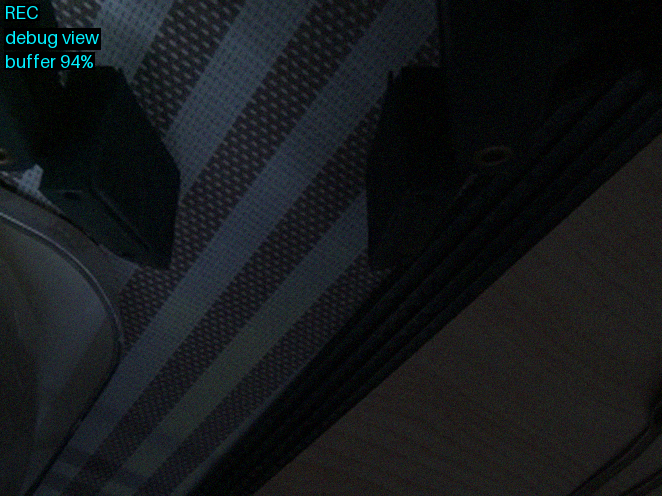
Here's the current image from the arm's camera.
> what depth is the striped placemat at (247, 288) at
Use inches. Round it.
Close to 5 in.
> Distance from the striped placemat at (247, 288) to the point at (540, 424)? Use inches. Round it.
Approximately 5 in.
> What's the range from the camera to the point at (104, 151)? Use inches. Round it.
Depth: 3 in.
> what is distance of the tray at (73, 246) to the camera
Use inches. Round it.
Roughly 4 in.
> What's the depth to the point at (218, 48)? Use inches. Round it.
Roughly 4 in.
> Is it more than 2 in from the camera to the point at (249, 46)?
yes
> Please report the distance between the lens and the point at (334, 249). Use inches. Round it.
The depth is 5 in.
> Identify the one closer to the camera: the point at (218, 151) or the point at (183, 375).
That's the point at (218, 151).
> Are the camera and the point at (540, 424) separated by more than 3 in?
yes
